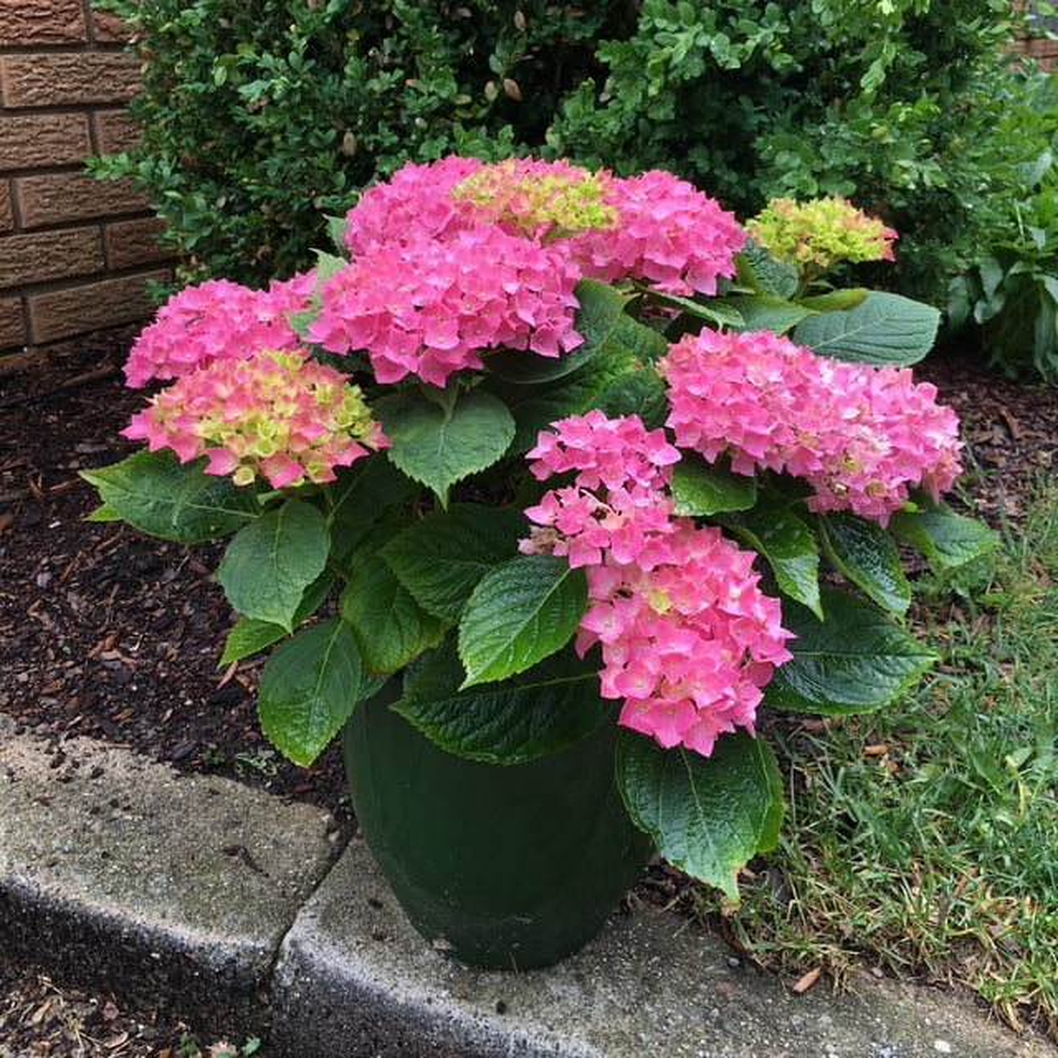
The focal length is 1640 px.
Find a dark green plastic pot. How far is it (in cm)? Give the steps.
Location: (491, 840)
Opposite edges: (346, 771), (617, 900)
Size in the image = √((617 − 346)² + (900 − 771)²) = 300 px
True size ≈ 23.7 cm
Distance from the camera = focal length × true size / size in the image = 1640 × 23.7 / 300 = 129.6 cm
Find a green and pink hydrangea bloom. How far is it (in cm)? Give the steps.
Location: (262, 420)
Opposite edges: (133, 417), (381, 430)
Size in the image = √((381 − 133)² + (430 − 417)²) = 248 px
True size ≈ 16.4 cm
Distance from the camera = focal length × true size / size in the image = 1640 × 16.4 / 248 = 108.5 cm
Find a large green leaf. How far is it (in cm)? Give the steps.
Location: (505, 708)
Opposite edges: (394, 706), (612, 708)
Size in the image = √((612 − 394)² + (708 − 706)²) = 218 px
True size ≈ 15.8 cm
Distance from the camera = focal length × true size / size in the image = 1640 × 15.8 / 218 = 118.9 cm
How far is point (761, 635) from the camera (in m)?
1.06
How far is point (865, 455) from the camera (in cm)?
111.4
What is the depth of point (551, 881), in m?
1.30
